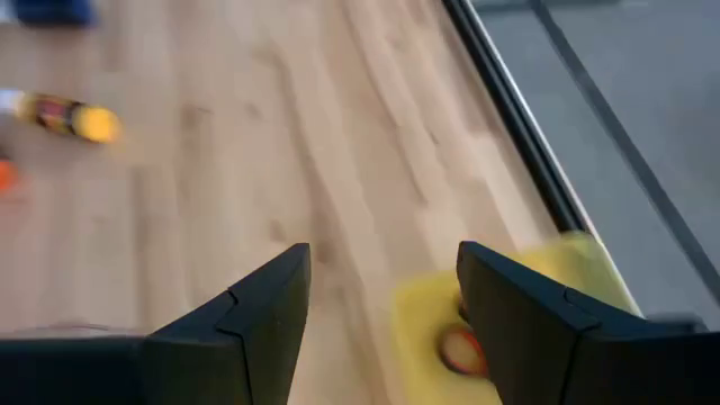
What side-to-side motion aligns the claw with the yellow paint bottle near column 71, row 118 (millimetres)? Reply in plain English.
Maybe 283 mm left.
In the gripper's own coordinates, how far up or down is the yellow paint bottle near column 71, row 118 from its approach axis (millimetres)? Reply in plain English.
Approximately 6 mm up.
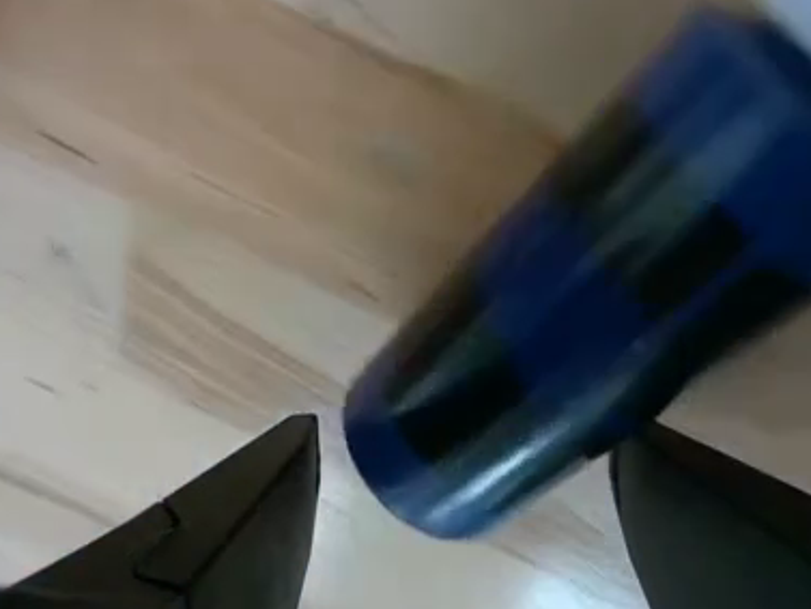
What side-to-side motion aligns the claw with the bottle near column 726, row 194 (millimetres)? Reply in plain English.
Maybe 23 mm right.
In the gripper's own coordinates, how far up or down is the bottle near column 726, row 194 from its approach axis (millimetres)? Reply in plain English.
Approximately 43 mm up.
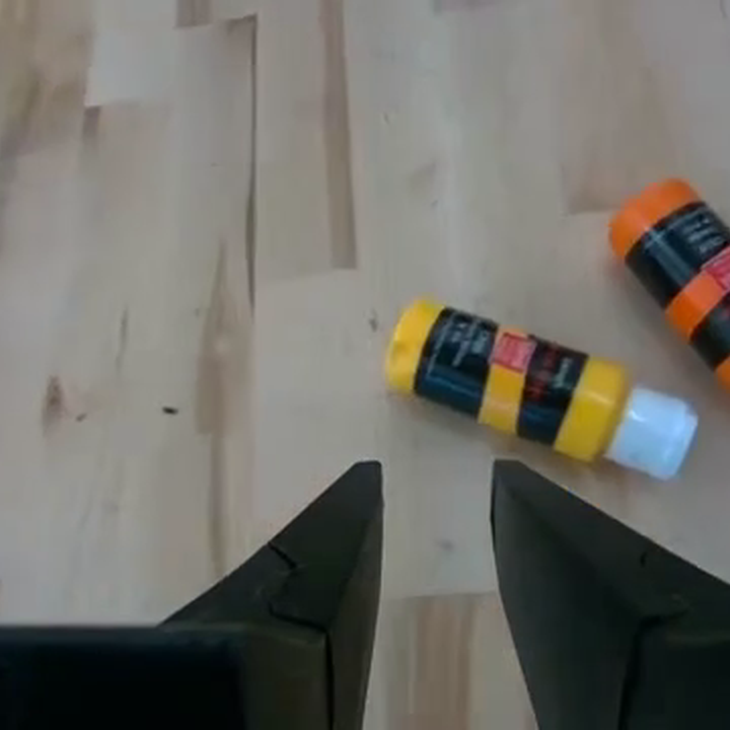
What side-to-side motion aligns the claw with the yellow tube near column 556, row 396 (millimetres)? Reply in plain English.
Maybe 45 mm right.
